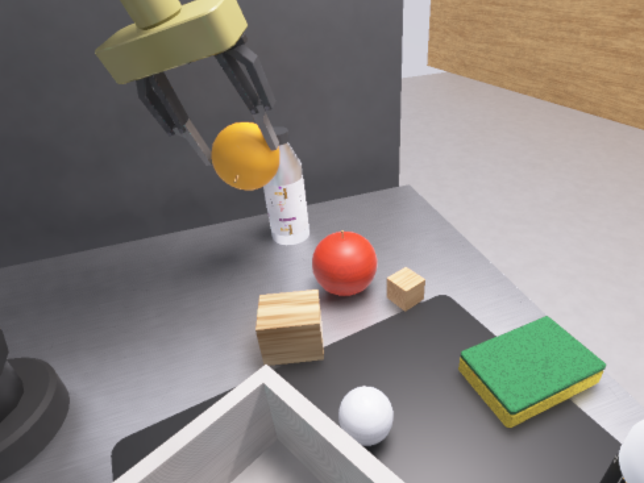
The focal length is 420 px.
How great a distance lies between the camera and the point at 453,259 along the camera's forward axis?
1.695 ft

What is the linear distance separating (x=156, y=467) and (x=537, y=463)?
0.266m

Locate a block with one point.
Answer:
[290, 328]

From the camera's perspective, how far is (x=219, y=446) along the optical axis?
0.290 m

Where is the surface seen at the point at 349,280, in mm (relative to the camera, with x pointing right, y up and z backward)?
(30, -42, -442)

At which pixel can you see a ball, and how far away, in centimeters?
(366, 415), 30.8 centimeters

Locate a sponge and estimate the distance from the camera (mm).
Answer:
[530,370], 343 mm

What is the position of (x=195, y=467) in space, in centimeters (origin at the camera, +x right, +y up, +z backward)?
(-8.2, -14.9, -28.1)

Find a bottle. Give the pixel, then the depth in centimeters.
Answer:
[287, 196], 53.4 centimeters

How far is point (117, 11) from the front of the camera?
1.719 feet

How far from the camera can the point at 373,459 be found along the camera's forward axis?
0.245 meters

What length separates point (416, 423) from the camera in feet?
1.119

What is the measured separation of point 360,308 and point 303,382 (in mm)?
110

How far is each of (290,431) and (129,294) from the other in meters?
0.305

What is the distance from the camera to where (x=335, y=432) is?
0.262 metres

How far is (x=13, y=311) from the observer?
0.510 metres

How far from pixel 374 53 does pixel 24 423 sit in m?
0.600

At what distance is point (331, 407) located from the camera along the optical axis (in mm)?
361
